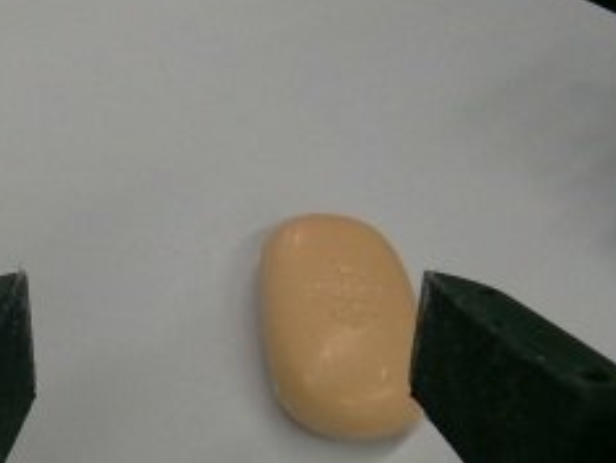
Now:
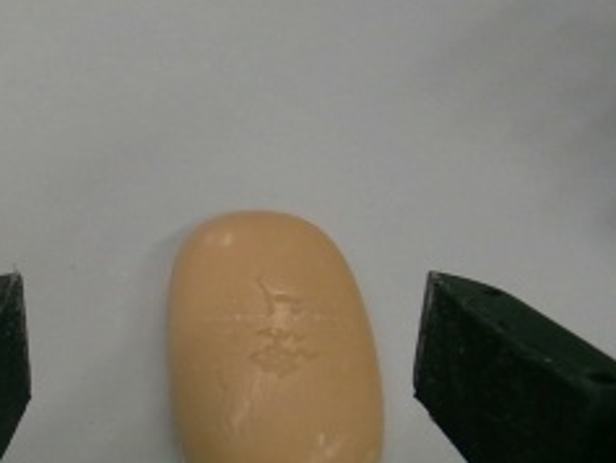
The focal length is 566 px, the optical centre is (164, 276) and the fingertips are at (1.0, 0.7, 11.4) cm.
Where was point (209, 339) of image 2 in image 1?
[295, 300]
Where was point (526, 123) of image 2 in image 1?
[540, 162]
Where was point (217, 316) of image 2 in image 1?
[301, 284]
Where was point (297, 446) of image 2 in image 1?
[365, 377]
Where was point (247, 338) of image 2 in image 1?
[326, 300]
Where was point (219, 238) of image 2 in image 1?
[294, 233]
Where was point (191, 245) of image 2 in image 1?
[275, 237]
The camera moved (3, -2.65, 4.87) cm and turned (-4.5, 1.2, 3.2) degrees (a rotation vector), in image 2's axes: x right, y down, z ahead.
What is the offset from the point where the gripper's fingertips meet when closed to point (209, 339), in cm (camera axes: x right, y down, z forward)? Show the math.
Match in image 1: (295, 300)
Lens distortion: small
Without the rotation = (295, 300) rotated by (4.5, -1.2, -3.2) degrees = (282, 249)
Parallax in y = 249 - 339 = -90 px
Pixels from centre = 249 - 276 = -27 px
Depth = (focal length · move down - pixels from centre · move ahead) / parallax = (566 · (-2.65) - (-27) · 4.87) / (-90) = (-1499.9 - (-131.49)) / (-90) = -1368.41 / (-90) = 15.2 cm
Right of the camera = (x - centre x) · depth / focal length = (209 - 164) · 15.2 / 566 = 1.2 cm
Down from the camera = (y - centre y) · depth / focal length = (339 - 276) · 15.2 / 566 = 1.7 cm
From the fingertips = (right, down, depth) - fingertips = (1.2, 1.7, 15.2) - (1.0, 0.7, 11.4) = (0.2, 1.0, 3.8) cm
Is that point where the fingertips would close? no
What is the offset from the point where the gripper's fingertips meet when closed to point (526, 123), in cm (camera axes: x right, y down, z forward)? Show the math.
Match in image 1: (540, 162)
Lens distortion: small
Without the rotation = (540, 162) rotated by (4.5, -1.2, -3.2) degrees = (522, 96)
Parallax in y = 96 - 123 = -27 px
Pixels from centre = 96 - 276 = -180 px
Depth = (focal length · move down - pixels from centre · move ahead) / parallax = (566 · (-2.65) - (-180) · 4.87) / (-27) = (-1499.9 - (-876.6)) / (-27) = -623.3 / (-27) = 23.1 cm
Right of the camera = (x - centre x) · depth / focal length = (526 - 164) · 23.1 / 566 = 14.8 cm
Down from the camera = (y - centre y) · depth / focal length = (123 - 276) · 23.1 / 566 = -6.2 cm
From the fingertips = (right, down, depth) - fingertips = (14.8, -6.2, 23.1) - (1.0, 0.7, 11.4) = (13.8, -6.9, 11.7) cm
Is that point where the fingertips would close? no
